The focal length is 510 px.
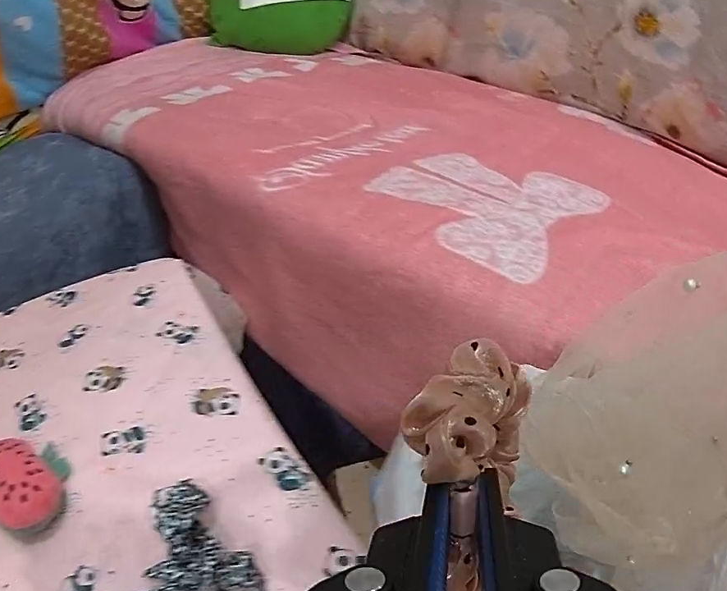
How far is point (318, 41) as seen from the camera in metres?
1.137

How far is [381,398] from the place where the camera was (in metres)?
0.524

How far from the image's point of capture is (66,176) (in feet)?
2.276

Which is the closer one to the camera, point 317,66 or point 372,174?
point 372,174

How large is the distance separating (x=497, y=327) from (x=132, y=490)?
0.308 m

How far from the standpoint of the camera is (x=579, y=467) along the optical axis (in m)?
0.132

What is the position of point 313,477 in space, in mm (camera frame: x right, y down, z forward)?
(-36, 118, 318)

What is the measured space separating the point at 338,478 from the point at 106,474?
0.334m

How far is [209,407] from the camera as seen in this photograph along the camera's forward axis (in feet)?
1.166

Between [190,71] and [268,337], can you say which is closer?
[268,337]

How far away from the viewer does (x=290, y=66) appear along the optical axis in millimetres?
969

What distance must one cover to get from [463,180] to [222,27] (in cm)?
88.0

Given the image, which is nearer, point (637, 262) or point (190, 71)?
point (637, 262)

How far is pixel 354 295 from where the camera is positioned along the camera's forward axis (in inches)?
19.61

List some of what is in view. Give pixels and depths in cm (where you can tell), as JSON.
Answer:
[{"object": "panda-print cloth", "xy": [76, 393], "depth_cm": 35.3}, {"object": "black-and-white patterned strip", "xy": [183, 561], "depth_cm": 24.2}, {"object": "white plastic bag", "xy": [716, 570]}, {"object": "watermelon sponge", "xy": [20, 479]}, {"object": "beige polka-dot scrunchie", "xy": [468, 423], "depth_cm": 11.2}]

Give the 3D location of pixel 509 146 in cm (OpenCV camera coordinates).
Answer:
(20.6, -22.3, 69.7)

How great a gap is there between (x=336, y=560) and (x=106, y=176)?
0.676 m

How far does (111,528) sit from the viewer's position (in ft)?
0.881
